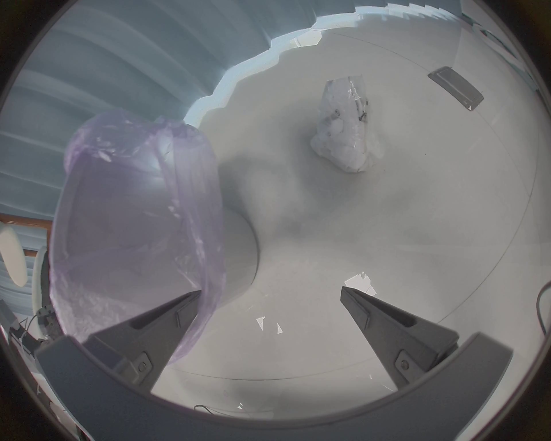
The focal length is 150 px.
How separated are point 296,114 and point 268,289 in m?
0.328

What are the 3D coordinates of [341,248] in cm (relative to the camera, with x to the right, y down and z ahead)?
(9.3, 3.8, 19.2)

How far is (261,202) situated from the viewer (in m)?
0.261

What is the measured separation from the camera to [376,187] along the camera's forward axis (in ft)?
0.591

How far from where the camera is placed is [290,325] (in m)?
0.206

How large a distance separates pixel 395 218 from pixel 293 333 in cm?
22.9

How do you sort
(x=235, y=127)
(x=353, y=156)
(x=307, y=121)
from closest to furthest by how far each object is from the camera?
(x=353, y=156), (x=307, y=121), (x=235, y=127)

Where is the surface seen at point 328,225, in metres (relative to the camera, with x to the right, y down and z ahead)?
(0.077, 0.007, 0.205)

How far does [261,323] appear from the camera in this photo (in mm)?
229

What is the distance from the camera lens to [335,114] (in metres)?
0.156

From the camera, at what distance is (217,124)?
367 millimetres

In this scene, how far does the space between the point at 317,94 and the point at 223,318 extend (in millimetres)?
500

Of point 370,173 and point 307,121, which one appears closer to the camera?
point 370,173

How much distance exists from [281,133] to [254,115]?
0.349 feet

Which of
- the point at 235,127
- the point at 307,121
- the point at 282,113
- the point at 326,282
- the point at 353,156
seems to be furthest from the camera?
the point at 235,127

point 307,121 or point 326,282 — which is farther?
point 307,121

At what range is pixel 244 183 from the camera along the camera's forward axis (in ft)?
0.931

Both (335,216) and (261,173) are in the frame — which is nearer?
(335,216)

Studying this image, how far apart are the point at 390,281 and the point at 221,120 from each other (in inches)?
20.44

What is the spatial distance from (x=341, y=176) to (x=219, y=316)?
0.354m

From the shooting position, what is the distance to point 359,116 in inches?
5.26

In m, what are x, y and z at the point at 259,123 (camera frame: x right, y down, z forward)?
(-0.033, -0.214, 0.293)

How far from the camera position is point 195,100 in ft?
1.353
